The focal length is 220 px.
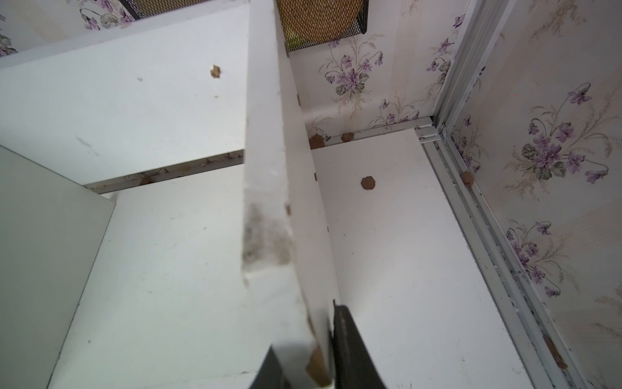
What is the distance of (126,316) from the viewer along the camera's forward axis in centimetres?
15.4

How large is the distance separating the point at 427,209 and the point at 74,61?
465 millimetres

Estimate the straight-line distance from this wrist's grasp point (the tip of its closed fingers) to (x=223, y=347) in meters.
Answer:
0.079

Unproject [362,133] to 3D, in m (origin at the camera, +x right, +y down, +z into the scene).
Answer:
(0.128, -0.142, 0.550)

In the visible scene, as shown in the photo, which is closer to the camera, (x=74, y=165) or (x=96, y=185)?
(x=74, y=165)

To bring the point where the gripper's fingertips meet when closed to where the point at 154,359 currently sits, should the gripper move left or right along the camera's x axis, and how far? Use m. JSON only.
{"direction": "left", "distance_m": 0.102}

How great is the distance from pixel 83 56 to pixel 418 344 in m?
0.443

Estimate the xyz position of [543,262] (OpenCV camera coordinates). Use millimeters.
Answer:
(382, 106, 359)

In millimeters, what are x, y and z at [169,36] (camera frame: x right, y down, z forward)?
(-69, -71, 105)

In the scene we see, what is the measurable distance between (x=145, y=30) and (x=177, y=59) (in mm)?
15

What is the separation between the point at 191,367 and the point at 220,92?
0.157 m

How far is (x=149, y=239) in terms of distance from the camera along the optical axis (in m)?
0.180

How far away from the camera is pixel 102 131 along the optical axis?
0.460 ft

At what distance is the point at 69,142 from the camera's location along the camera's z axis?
0.144 metres

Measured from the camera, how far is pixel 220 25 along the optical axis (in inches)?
4.12

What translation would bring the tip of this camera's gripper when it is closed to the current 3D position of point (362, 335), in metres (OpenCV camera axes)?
(0.078, 0.156, 0.245)

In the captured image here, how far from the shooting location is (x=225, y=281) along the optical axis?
0.154 m

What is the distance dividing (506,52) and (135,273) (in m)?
0.566

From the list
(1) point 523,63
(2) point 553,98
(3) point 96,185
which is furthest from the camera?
(1) point 523,63

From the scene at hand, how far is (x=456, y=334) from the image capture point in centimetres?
32.4

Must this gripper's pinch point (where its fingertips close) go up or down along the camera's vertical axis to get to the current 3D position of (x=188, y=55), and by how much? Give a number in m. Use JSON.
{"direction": "up", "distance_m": 0.117}

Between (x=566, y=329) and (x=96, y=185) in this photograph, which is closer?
(x=96, y=185)

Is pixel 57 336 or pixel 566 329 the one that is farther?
pixel 566 329

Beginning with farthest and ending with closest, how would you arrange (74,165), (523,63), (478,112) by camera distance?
1. (478,112)
2. (523,63)
3. (74,165)

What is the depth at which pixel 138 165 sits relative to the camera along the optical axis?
16.7 cm

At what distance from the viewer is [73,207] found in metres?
0.163

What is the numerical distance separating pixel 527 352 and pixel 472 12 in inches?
19.91
